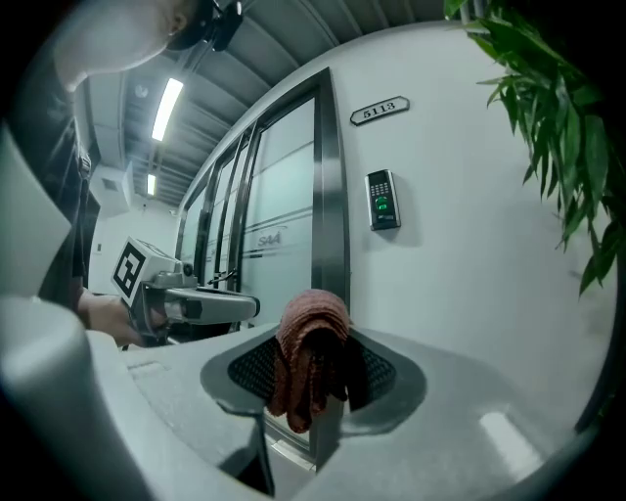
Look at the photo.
Of the surface at (425, 229) and the surface at (256, 294), the one sitting further away is the surface at (256, 294).
The direct distance between the surface at (228, 302) and the surface at (425, 229) works out to 462 mm.
Out of the surface at (402, 262) and the surface at (284, 171), the one further from the camera is the surface at (284, 171).
The scene depth at the surface at (228, 302) is 138 mm.
Between the surface at (449, 281) and the surface at (218, 126), the distance is 3170 mm.
From where the picture was taken, the surface at (449, 281) is about 295 mm away.
The surface at (218, 126) is at a depth of 1736 mm.
